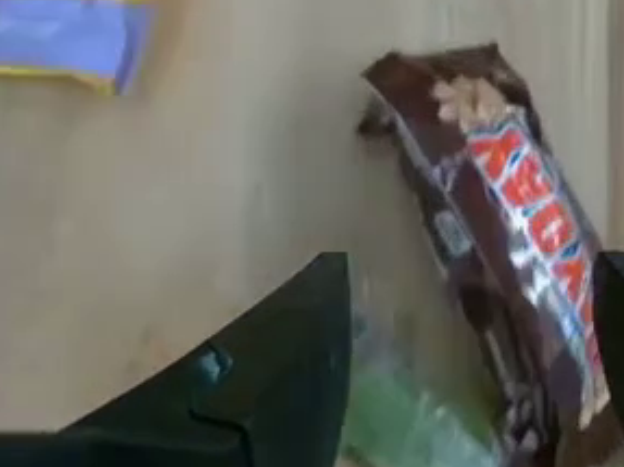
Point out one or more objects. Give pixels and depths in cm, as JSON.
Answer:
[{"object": "single brown bar", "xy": [520, 279], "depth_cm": 13.3}]

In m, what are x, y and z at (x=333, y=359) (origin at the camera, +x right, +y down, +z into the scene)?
(0.003, 0.015, 0.089)

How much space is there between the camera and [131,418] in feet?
0.210

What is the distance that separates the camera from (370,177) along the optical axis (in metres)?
0.155

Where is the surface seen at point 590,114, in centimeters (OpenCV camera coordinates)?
(6.5, -2.8, 15.6)

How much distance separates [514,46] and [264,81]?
2.27 inches

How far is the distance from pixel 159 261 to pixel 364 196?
0.045 m

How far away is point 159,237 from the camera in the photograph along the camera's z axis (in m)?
0.155

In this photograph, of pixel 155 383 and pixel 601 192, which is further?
pixel 601 192

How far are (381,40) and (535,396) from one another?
0.272 ft

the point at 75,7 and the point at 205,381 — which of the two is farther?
the point at 75,7

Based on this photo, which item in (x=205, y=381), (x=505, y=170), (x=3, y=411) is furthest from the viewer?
(x=3, y=411)

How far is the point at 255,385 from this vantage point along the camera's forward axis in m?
0.068

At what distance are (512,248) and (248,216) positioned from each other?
2.21 inches

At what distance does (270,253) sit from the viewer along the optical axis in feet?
0.507

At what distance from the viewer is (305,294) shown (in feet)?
0.298

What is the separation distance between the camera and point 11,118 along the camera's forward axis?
15.5cm

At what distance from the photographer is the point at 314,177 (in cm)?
15.5
